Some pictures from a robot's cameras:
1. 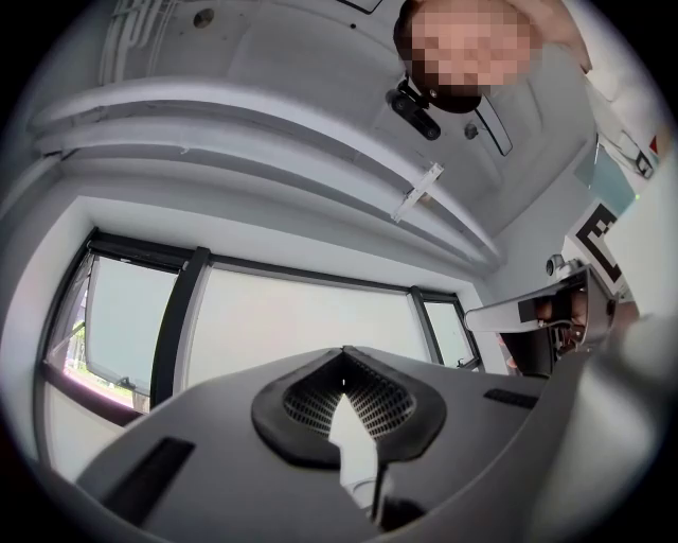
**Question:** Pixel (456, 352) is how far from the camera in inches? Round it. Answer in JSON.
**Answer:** {"answer_in": 52}

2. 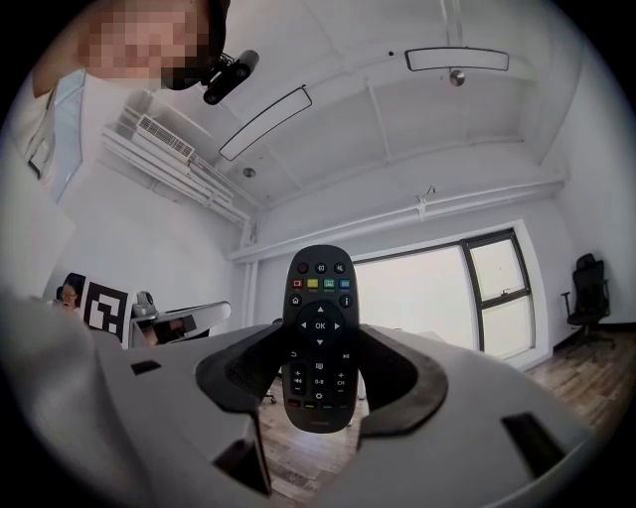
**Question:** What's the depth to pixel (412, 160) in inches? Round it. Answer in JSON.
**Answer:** {"answer_in": 71}

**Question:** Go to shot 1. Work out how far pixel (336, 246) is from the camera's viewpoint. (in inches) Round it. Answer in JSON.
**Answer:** {"answer_in": 34}

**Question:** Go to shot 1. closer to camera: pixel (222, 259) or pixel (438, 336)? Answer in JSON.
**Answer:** {"answer": "pixel (222, 259)"}

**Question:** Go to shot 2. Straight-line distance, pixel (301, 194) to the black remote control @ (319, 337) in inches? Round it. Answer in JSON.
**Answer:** {"answer_in": 110}

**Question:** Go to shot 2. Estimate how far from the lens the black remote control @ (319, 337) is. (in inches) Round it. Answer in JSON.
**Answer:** {"answer_in": 3}

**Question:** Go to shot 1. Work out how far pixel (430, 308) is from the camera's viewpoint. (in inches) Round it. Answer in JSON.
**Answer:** {"answer_in": 58}

